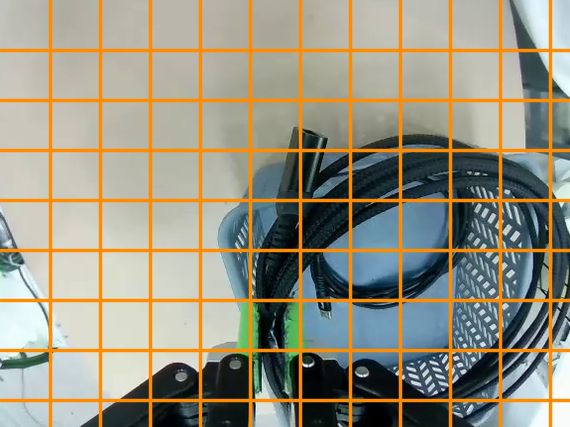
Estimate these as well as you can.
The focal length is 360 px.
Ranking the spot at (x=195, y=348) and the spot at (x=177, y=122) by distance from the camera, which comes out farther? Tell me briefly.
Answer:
The spot at (x=195, y=348) is deeper.
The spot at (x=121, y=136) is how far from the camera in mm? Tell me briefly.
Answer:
Close to 310 millimetres.
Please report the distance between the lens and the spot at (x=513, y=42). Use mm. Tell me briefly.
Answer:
276 millimetres from the camera.
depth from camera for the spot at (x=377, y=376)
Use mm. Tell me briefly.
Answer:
Maybe 100 millimetres.
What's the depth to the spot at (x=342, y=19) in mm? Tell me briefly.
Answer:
The camera is 276 millimetres from the spot at (x=342, y=19).
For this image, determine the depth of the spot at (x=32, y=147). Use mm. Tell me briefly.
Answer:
Close to 309 millimetres.
